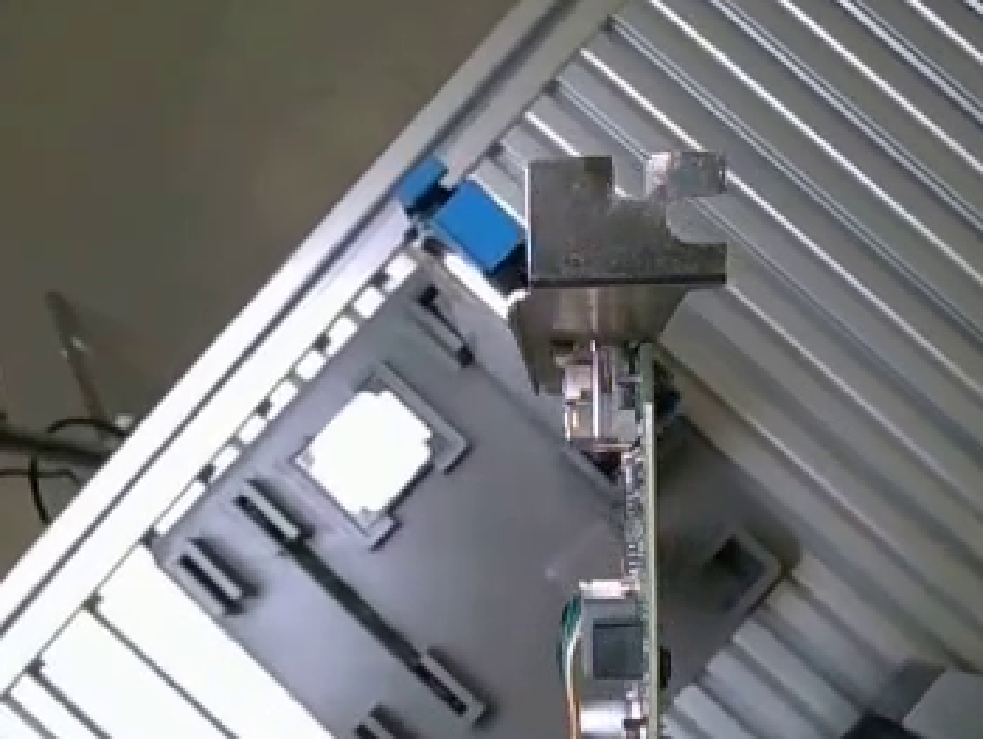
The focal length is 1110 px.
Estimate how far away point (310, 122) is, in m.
1.382
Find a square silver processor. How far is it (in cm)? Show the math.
Pixel: (369, 453)
Endpoints: (328, 494), (412, 411)
Span in the image = √((412 - 328)² + (494 - 411)²) = 118 px
Physical span ≈ 5.2 cm
Distance from the camera = focal length × physical span / span in the image = 1110 × 5.2 / 118 = 48.9 cm
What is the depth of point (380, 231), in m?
0.515
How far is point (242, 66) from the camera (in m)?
1.392
